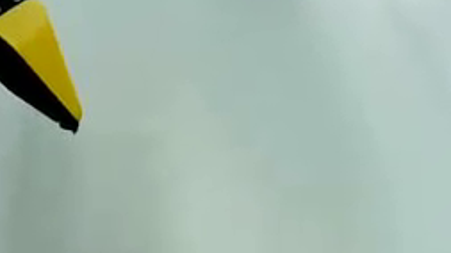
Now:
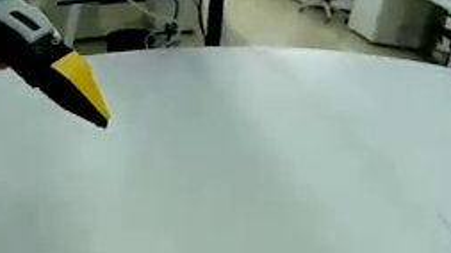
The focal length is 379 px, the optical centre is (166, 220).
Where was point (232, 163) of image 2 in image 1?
[286, 95]
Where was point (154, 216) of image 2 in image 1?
[157, 161]
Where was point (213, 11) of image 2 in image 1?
out of view
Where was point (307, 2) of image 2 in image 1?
out of view
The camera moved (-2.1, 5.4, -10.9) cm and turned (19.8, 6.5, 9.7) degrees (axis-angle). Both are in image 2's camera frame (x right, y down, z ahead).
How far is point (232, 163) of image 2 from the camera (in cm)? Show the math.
Match in image 1: (286, 95)
Lens distortion: too large to triangulate
Estimated depth ≈ 40.7 cm
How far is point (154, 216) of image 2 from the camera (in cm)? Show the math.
Match in image 1: (157, 161)
Lens distortion: small
Corrected for the turn = (157, 161) rotated by (-19.8, -6.5, -9.7) degrees = (114, 299)
Parallax in y = 299 - 216 = 83 px
Pixels from centre = 299 - 220 = 79 px
Depth = (focal length * move down - pixels from centre * move ahead) / parallax = (379 * 5.4 - 79 * (-10.9)) / 83 = (2046.6 - (-861.1)) / 83 = 2907.7 / 83 = 35.0 cm
